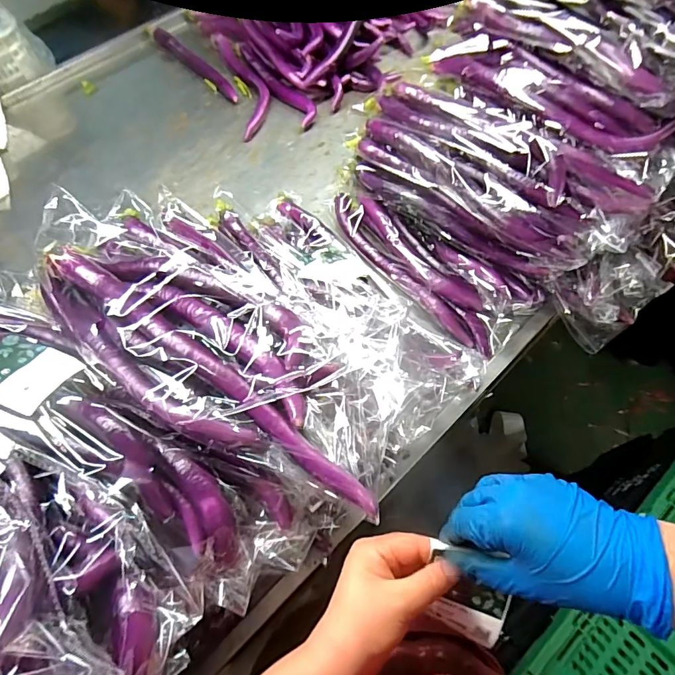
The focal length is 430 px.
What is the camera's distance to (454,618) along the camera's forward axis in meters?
0.32

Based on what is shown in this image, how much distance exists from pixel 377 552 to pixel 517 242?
0.40 m

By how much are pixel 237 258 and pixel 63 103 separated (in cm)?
72.9

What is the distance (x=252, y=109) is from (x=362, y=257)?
422mm

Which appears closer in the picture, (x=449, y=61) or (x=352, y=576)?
(x=352, y=576)

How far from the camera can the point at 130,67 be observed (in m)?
0.92

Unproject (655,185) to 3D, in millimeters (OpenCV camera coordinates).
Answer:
(378, -181, 511)

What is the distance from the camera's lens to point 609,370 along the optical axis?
1370 millimetres

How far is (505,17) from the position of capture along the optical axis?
1.914 feet

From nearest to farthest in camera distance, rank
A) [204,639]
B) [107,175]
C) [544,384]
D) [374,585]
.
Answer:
[374,585]
[204,639]
[107,175]
[544,384]

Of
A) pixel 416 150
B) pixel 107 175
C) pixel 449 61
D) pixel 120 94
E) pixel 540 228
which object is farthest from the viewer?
pixel 120 94

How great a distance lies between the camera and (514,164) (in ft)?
1.72

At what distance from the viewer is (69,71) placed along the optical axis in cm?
90.9

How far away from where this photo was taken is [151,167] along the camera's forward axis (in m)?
0.76

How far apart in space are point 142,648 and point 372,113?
646mm

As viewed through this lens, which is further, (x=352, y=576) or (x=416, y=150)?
(x=416, y=150)

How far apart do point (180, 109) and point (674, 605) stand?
99.2cm

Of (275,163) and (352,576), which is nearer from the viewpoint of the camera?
(352,576)

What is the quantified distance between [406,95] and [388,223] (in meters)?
0.17

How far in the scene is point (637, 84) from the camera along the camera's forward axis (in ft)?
1.60

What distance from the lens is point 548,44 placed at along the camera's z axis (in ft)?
1.86

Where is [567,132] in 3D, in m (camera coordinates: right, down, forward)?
(0.306, -0.272, 0.571)

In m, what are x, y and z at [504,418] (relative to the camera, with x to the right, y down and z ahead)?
(0.515, 0.248, 1.322)
